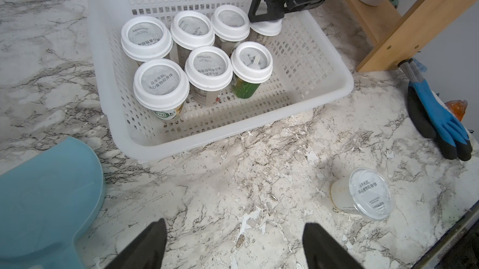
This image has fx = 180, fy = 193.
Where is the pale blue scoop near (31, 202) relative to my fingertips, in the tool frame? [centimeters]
left 25.6 cm, down 9.0 cm and forward 10.0 cm

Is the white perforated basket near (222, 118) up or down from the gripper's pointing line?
down

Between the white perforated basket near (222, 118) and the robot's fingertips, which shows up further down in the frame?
the robot's fingertips

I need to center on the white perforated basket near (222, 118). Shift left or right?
left

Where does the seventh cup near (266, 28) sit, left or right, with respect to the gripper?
right

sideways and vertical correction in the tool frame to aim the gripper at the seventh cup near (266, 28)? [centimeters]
right 5.9 cm and up 9.4 cm

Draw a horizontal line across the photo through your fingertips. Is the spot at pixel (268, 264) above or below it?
below

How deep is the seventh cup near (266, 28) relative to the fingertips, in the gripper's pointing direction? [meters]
roughly 0.297 m

